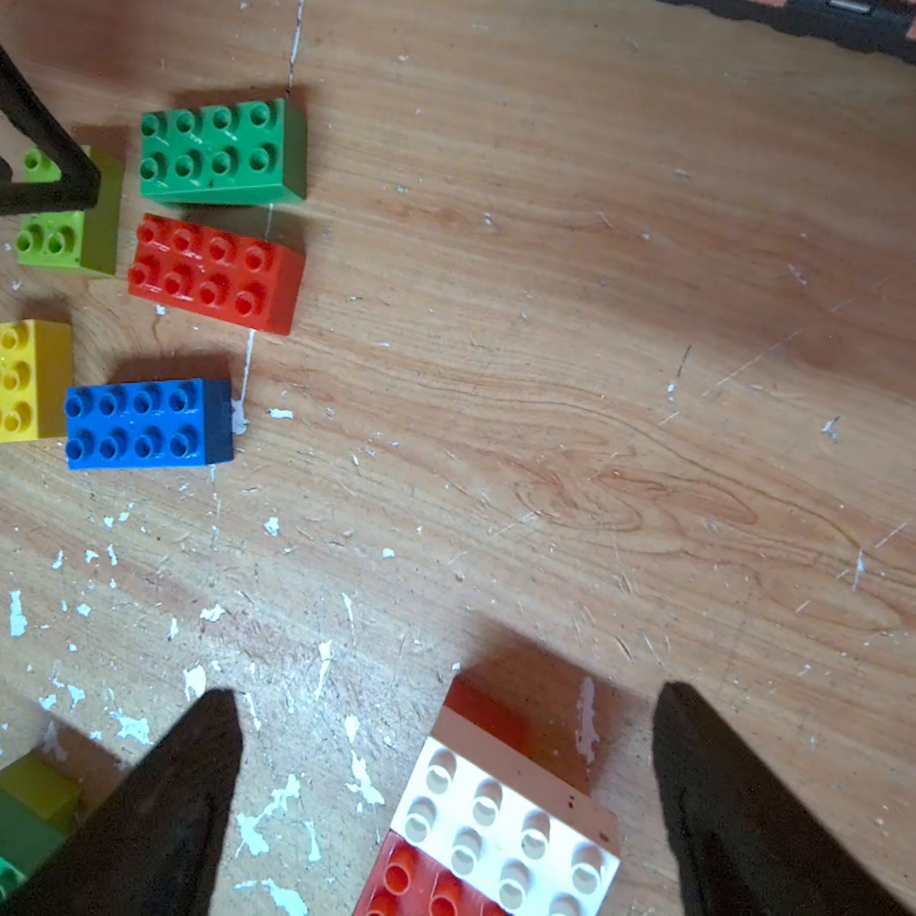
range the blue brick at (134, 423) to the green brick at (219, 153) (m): 0.106
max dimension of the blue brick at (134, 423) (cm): 7.0
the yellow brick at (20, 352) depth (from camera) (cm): 25.1
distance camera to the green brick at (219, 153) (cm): 22.3
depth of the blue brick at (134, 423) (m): 0.234
